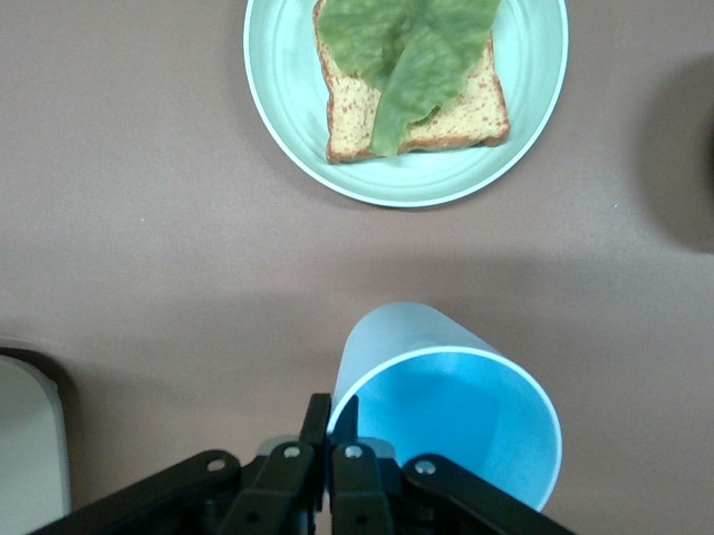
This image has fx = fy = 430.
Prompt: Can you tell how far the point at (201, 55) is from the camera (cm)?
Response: 28.8 cm

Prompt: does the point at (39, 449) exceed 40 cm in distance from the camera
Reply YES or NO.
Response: NO

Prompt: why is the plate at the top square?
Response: It isn't square, the plate is round.

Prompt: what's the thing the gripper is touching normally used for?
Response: Holding drinks

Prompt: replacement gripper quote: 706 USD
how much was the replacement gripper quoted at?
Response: It was quoted at 706 USD.

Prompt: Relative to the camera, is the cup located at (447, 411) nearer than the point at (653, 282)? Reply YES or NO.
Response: YES

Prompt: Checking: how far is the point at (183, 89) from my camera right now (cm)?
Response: 28.9 cm

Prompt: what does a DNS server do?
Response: It translates domain names into IP addresses.

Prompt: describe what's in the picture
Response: A black gripper is at the rim of a tilted blue cup on a grey-brown surface, with a slice of bread and a green leaf on a pale turquoise plate above it and part of a pale object at the lower left.

